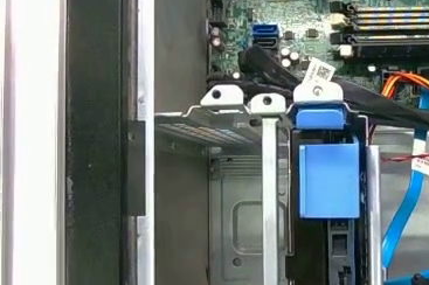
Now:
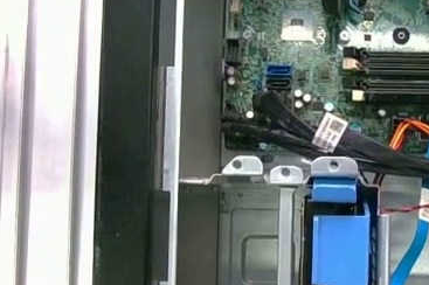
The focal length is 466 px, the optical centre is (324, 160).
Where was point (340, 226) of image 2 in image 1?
[328, 154]
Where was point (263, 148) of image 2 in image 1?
hidden
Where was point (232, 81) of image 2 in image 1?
[217, 42]
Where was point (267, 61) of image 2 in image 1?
[252, 21]
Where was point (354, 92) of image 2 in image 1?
[342, 47]
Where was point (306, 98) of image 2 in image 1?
[294, 57]
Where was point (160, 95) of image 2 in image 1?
[132, 20]
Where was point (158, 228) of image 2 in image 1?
[133, 159]
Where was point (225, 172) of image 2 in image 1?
[203, 103]
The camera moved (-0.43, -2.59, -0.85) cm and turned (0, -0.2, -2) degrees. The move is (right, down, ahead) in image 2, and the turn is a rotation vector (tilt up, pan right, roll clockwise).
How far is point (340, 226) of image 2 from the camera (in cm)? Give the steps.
In image 1: (328, 154)
Lens distortion: small
Without the rotation = (328, 154) rotated by (0, 0.2, 2) degrees = (330, 154)
Shift in y = 154 - 226 = -72 px
Pixels from centre = 154 - 160 = -6 px
Depth = (focal length × move down - pixels from centre × move ahead) / shift = (466 × (-2.59) - (-6) × (-0.85)) / (-72) = (-1206.94 - 5.1) / (-72) = -1212.04 / (-72) = 16.8 cm
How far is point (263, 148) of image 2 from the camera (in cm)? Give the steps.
In image 1: hidden, so can't triangulate
Estimated depth ≈ 31.3 cm
